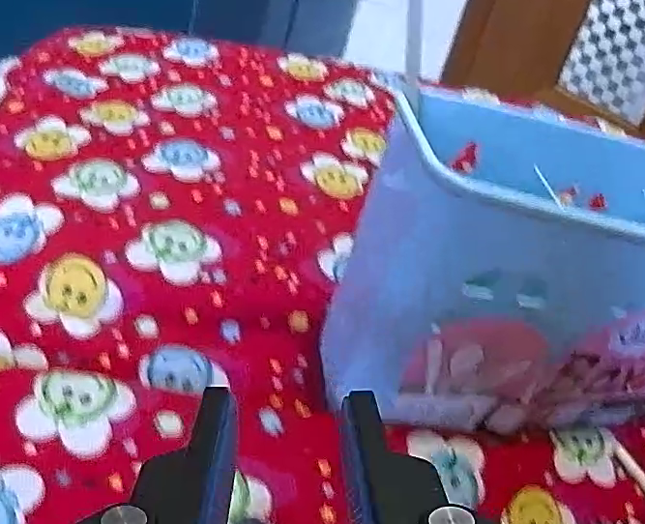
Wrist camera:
Query: Now determine: the surface at (531, 235) or the surface at (136, 364), which is farther from the camera? Reply in plain English.
Result: It would be the surface at (136, 364).
Query: distance the surface at (274, 318) and the surface at (434, 257)
Reply in plain English.
Result: Straight line: 10.5 cm.
Query: Distance of the surface at (246, 444) from the lens? Reply in plain English.
Result: Close to 19.9 cm.
Query: please estimate depth for the surface at (91, 465)
Reply in plain English.
Result: The depth is 17.6 cm.
Query: Report the depth value at the surface at (274, 318). Reply in plain English.
Result: Somewhere near 26.0 cm.
Query: camera to the surface at (364, 111) distance pls
Reply in plain English.
Result: Somewhere near 41.3 cm.
